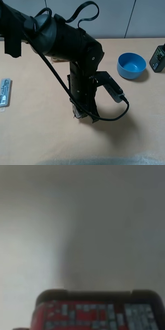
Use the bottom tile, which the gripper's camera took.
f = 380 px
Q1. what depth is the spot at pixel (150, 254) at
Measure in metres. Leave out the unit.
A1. 0.148

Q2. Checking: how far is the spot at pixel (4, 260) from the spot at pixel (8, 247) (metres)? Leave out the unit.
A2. 0.006

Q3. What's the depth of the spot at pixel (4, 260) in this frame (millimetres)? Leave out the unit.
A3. 147

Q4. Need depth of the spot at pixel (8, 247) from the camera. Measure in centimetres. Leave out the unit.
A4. 14.5

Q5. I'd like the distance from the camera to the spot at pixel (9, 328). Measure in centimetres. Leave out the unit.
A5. 15.9

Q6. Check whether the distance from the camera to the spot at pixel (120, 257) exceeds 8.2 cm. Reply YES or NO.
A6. YES

